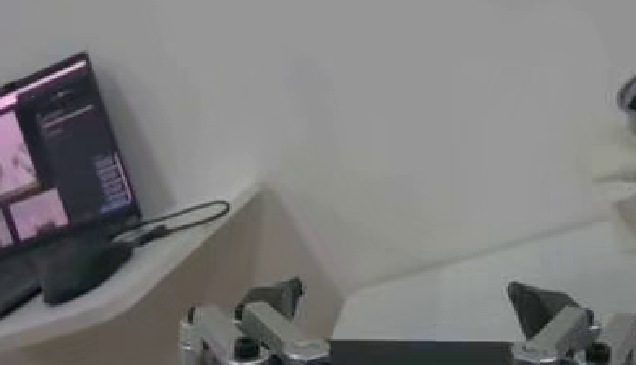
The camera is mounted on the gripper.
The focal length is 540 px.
between the surface at 41,326 and the surface at 166,356 which is further from camera
The surface at 166,356 is farther.

Please compute the straight-line distance between the surface at 41,326 and the surface at 255,77. Measure in m.
Around 0.39 metres, point to point.

Between the surface at 588,10 and the surface at 171,294, which is nearer the lens?
The surface at 588,10 is closer to the camera.

the depth at the surface at 171,20? Measure in m.
0.76 metres or so.

